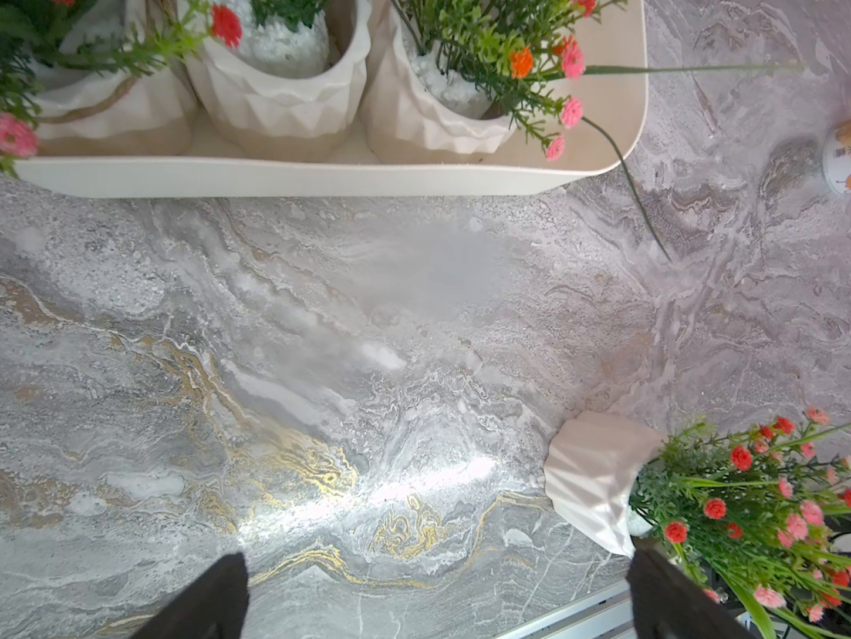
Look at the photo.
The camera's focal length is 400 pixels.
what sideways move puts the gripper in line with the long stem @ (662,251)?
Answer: 202 millimetres right.
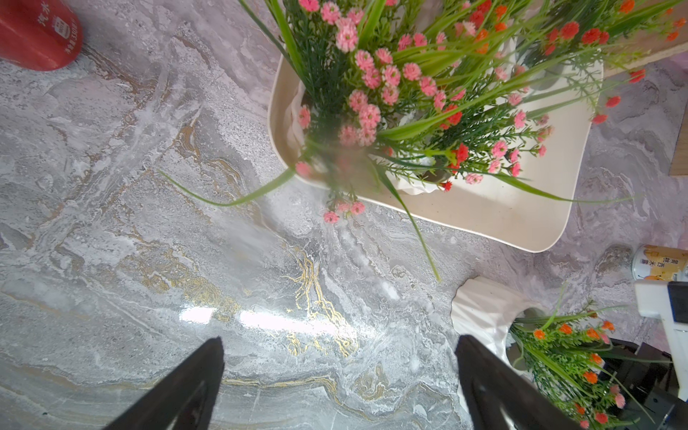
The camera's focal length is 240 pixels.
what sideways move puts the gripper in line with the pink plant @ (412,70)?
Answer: 37 millimetres right.
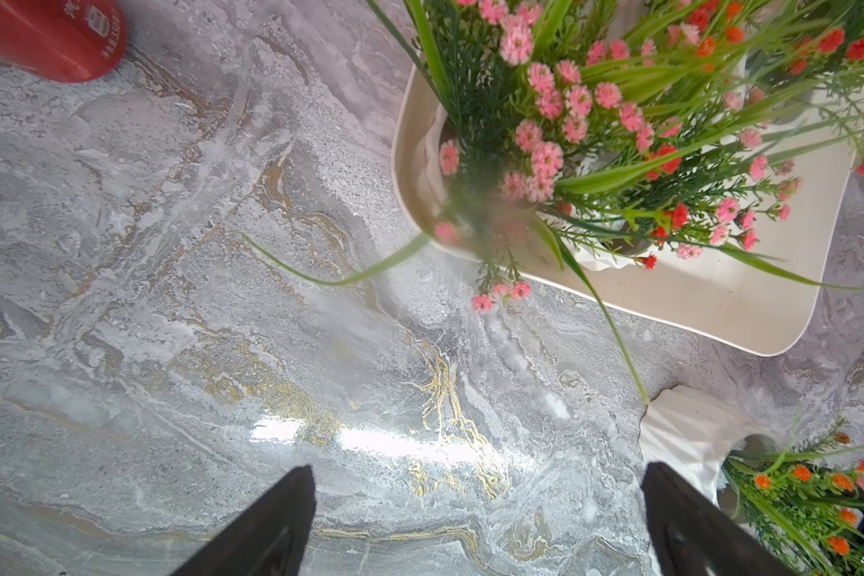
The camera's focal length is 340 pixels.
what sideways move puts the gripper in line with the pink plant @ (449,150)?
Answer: 12 millimetres left.
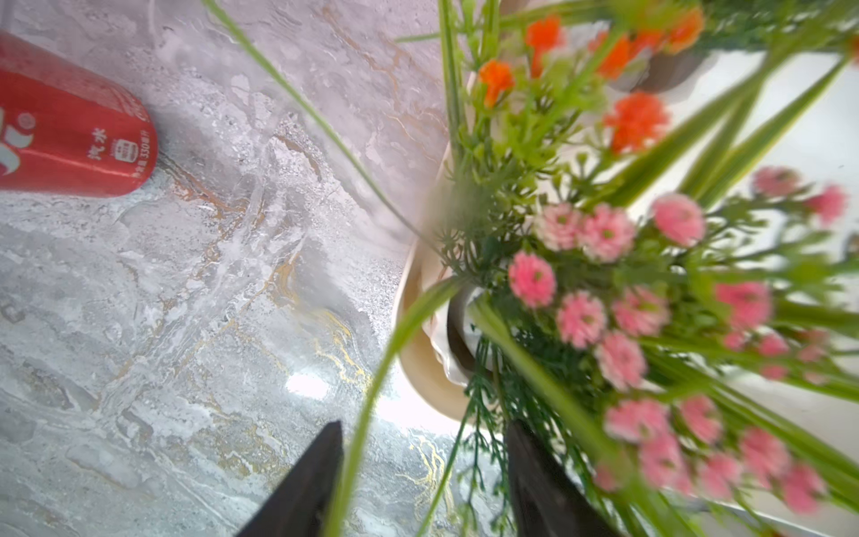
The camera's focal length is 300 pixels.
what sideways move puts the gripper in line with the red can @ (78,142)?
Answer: 163 millimetres left.
